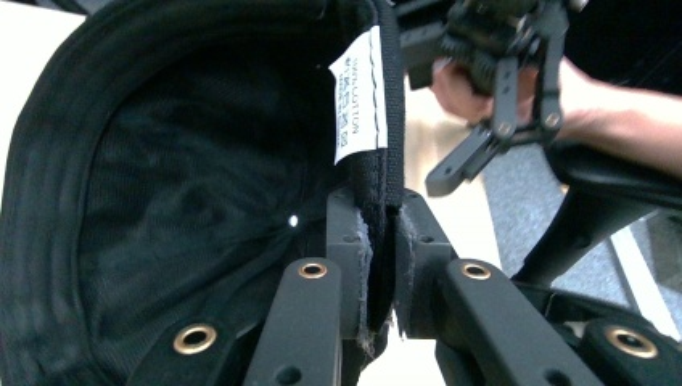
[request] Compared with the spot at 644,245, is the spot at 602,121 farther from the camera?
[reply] Nope
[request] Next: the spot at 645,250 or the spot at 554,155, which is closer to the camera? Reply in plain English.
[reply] In the depth comparison of the spot at 645,250 and the spot at 554,155, the closer one is the spot at 554,155.
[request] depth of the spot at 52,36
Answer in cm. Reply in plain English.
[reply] The picture puts the spot at 52,36 at a depth of 31.5 cm.
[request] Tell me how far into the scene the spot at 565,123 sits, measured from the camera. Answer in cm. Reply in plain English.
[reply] Seen from the camera, the spot at 565,123 lies at a depth of 27.8 cm.
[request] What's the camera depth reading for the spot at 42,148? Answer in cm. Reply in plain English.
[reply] The estimated depth of the spot at 42,148 from the camera is 14.8 cm.
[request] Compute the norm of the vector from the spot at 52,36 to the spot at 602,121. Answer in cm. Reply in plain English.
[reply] Taking depth into account, the spot at 52,36 and the spot at 602,121 are 48.2 cm apart.
